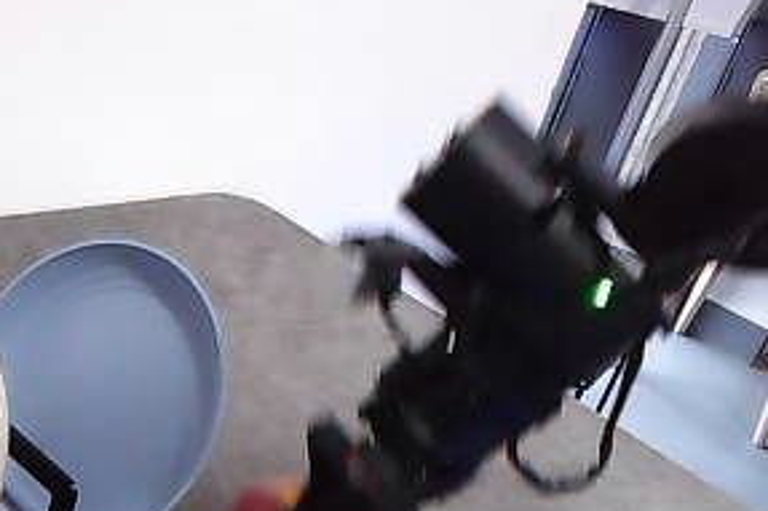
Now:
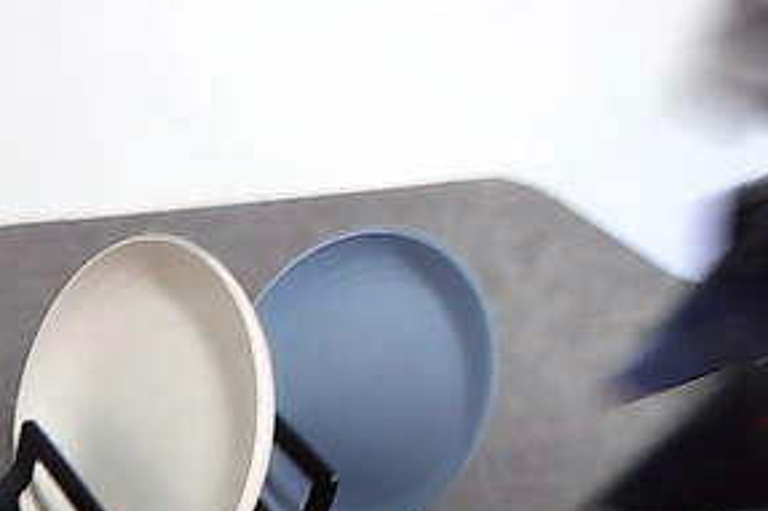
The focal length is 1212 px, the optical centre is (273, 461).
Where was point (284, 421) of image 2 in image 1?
[20, 435]
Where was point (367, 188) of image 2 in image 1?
[92, 204]
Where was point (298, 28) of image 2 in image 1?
[11, 44]
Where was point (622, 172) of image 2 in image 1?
[334, 187]
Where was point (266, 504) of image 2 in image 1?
out of view
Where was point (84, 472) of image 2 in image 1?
out of view
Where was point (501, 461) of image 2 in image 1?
[236, 464]
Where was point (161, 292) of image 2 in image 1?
out of view
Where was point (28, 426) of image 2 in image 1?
out of view
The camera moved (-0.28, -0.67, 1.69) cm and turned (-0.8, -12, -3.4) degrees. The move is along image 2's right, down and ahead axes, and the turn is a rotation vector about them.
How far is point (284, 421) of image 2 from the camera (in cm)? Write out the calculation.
Same point in image 1: (20, 435)
Lens distortion: small
With the camera's turn undone = (20, 435) rotated by (0.8, 12, 3.4) degrees = (280, 412)
Shift in y = 412 − 421 = -9 px, too small to triangulate
Estimated depth ≈ 70.3 cm
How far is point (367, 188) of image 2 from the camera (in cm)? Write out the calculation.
Same point in image 1: (92, 204)
Lens distortion: small
With the camera's turn undone = (92, 204) rotated by (0.8, 12, 3.4) degrees = (363, 186)
Shift in x = 363 − 367 = -4 px, too small to triangulate
Estimated depth ≈ 117.6 cm
